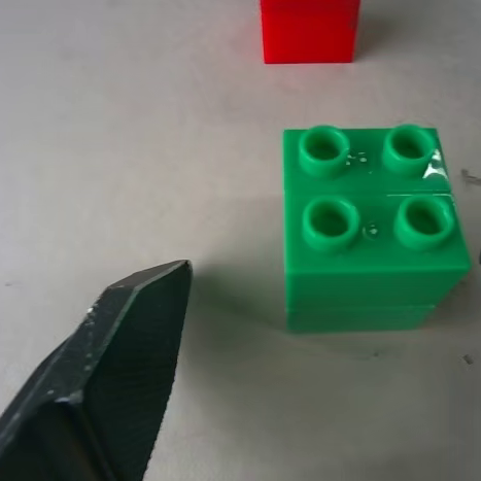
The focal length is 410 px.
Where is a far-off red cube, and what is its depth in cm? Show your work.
Location: (304, 31)
Edge pixels: (263, 31), (355, 31)
Apparent span = 355 - 263 = 92 px
Real span ≈ 2.9 cm
Distance from the camera = focal length * real span / apparent span = 410 * 2.9 / 92 = 12.9 cm
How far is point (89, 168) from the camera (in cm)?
11.8
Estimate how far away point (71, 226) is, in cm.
10.9
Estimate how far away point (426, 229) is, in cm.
7.6
